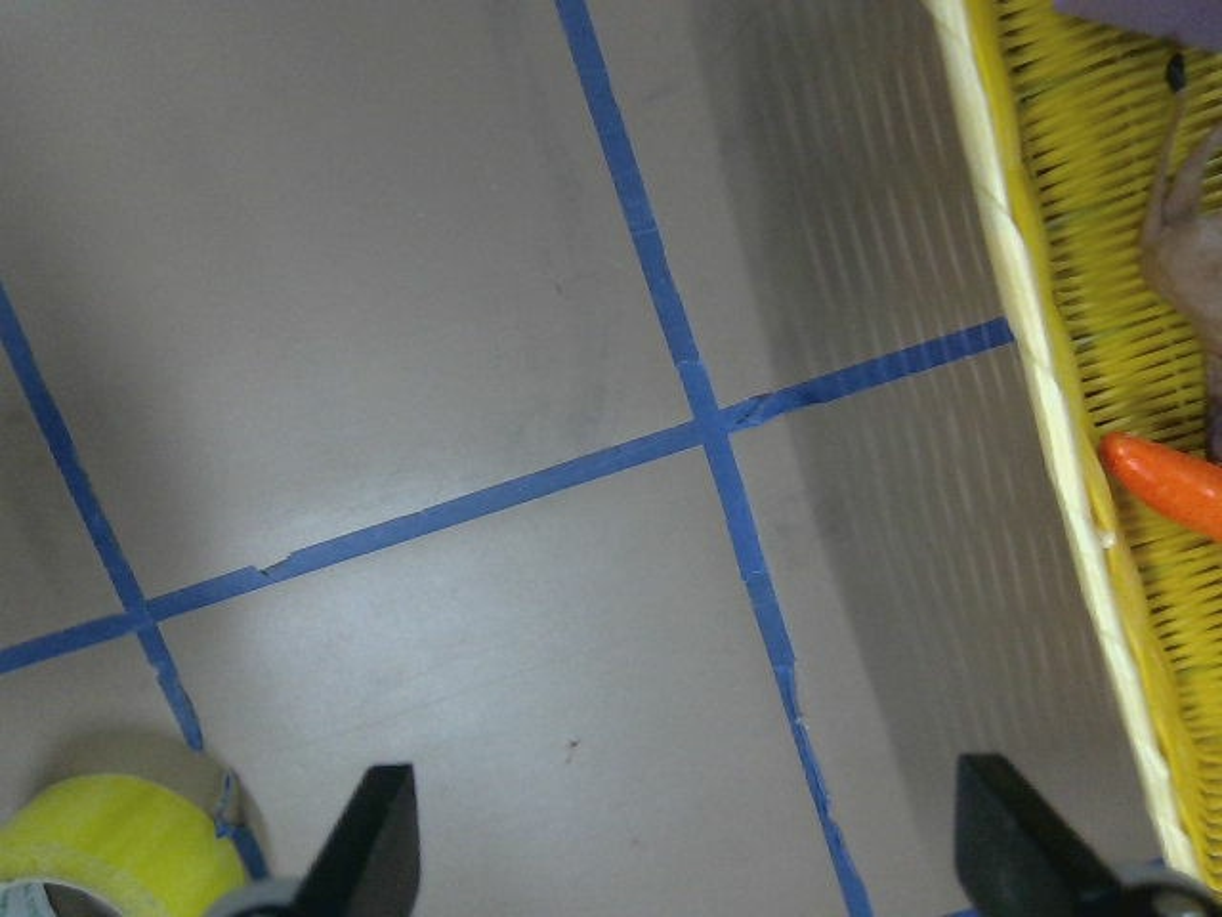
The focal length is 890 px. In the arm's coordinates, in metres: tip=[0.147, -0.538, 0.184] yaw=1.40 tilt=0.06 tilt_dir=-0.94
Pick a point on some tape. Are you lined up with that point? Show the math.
Tape: at (121, 839)
Spot straight below the gripper: (670, 542)
Offset right in the image ~ -0.215 m
Offset up in the image ~ -0.110 m
Image right, in the arm's axes = (cos(yaw), sin(yaw)) = (cos(1.40), sin(1.40)) = (0.170, 0.985)
Image up, in the arm's axes = (-sin(yaw), cos(yaw)) = (-0.985, 0.170)
Move = offset right * image right + offset up * image up = -0.215 * (0.170, 0.985) + (-0.110) * (-0.985, 0.170) = (0.072, -0.230) m
Target = tip + move = (0.147, -0.538) + (0.072, -0.230) = (0.219, -0.768) m
Distance to move = sqrt(0.072**2 + (-0.230)**2) = 0.241 m
Lined up (within 0.02 m)? 0.241 >= 0.02, so no
